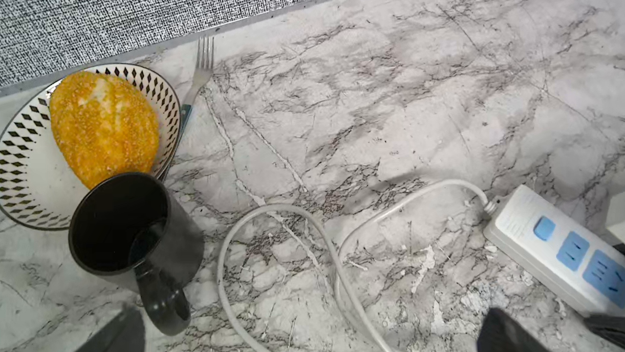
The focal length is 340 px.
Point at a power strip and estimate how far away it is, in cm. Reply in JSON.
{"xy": [598, 281], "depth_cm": 29.2}
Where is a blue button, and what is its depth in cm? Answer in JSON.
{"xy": [543, 230], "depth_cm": 31.2}
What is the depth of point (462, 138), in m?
0.408
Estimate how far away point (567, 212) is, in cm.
35.9
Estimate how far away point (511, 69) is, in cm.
45.8
